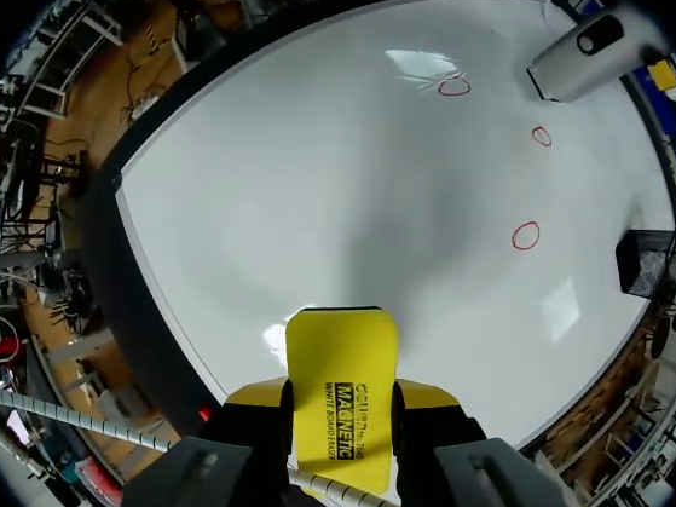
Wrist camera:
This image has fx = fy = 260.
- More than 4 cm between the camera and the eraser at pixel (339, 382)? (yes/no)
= yes
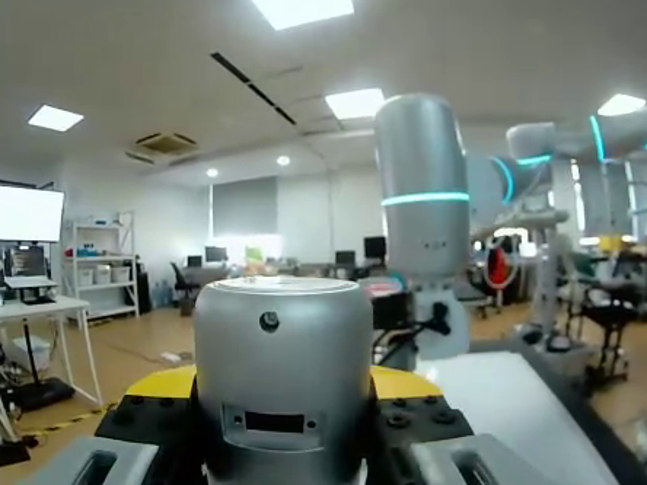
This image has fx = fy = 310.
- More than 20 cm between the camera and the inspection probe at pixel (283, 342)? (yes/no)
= no
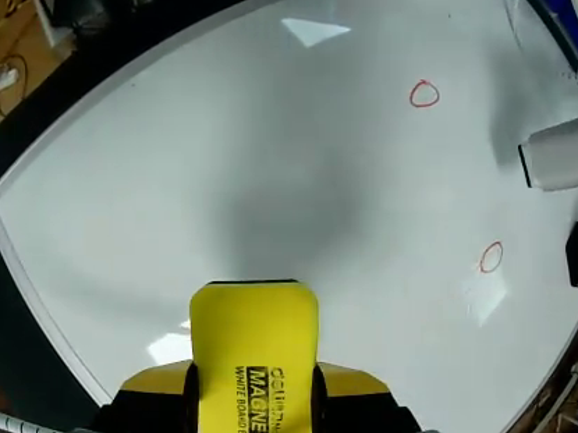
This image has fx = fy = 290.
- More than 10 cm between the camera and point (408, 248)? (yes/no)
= yes
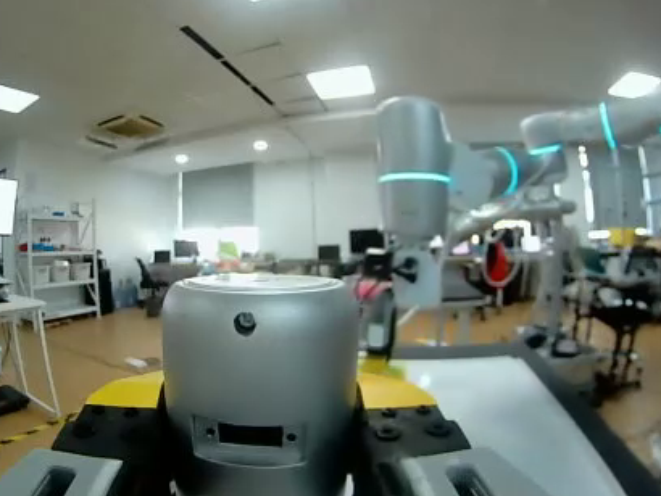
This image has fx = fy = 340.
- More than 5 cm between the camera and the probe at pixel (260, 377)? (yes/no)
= yes
